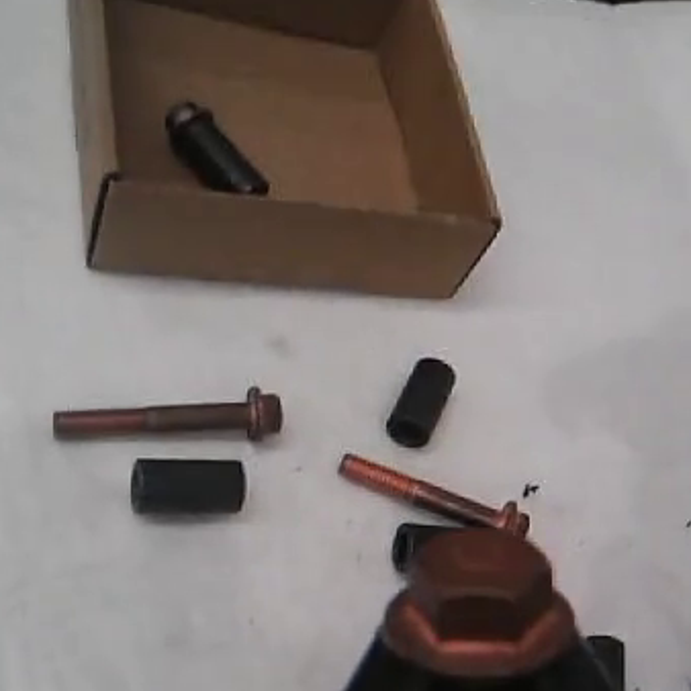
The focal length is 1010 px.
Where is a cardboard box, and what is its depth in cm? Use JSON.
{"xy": [321, 68], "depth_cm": 47.1}
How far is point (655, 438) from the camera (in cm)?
44.7
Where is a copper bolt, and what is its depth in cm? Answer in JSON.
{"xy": [375, 477], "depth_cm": 36.3}
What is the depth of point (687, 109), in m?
0.60
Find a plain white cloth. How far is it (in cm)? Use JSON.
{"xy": [62, 685], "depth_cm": 29.1}
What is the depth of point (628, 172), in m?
0.54
